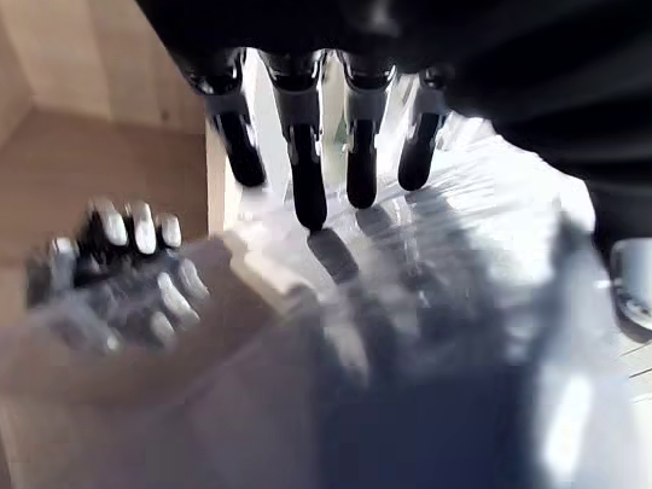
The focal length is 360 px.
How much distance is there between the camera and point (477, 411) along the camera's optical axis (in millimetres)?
82

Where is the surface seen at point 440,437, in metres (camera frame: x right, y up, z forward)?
(0.025, -0.041, 0.077)

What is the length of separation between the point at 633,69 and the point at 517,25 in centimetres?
3.5

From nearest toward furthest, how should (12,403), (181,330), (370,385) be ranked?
(12,403) < (370,385) < (181,330)

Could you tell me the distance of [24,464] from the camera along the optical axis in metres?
0.061

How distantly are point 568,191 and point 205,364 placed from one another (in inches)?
7.16

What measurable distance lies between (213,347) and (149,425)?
1.55 inches

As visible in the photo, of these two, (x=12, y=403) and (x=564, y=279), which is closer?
(x=12, y=403)

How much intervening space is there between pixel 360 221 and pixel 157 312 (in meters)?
0.072

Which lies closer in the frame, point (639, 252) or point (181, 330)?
point (181, 330)

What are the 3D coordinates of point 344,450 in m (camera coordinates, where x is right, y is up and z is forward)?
(0.004, -0.042, 0.075)

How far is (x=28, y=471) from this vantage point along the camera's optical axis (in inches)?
2.40

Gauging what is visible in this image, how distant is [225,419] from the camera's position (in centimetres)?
7.8

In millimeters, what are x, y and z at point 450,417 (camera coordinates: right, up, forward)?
(28, -38, 81)

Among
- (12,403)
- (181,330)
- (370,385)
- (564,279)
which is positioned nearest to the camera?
(12,403)

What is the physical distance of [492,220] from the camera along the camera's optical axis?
121mm

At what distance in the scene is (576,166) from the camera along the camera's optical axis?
4.18 inches

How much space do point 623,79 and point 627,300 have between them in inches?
5.51

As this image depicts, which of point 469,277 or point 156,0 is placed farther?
point 469,277

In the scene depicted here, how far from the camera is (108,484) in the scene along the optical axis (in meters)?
0.068

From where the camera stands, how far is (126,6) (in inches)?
21.61

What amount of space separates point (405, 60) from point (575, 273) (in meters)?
0.131

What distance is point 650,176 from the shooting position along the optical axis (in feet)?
0.310
